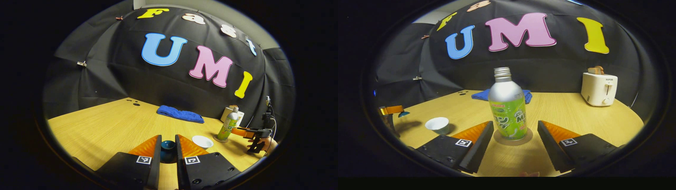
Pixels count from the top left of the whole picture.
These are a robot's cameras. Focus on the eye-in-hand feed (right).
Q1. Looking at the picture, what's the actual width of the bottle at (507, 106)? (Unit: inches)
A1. roughly 2.4 inches

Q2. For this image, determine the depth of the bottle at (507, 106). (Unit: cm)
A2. roughly 14.1 centimetres

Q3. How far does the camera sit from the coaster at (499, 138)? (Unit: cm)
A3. roughly 18.6 centimetres

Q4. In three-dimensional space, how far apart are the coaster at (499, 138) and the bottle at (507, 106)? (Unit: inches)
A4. roughly 4.4 inches

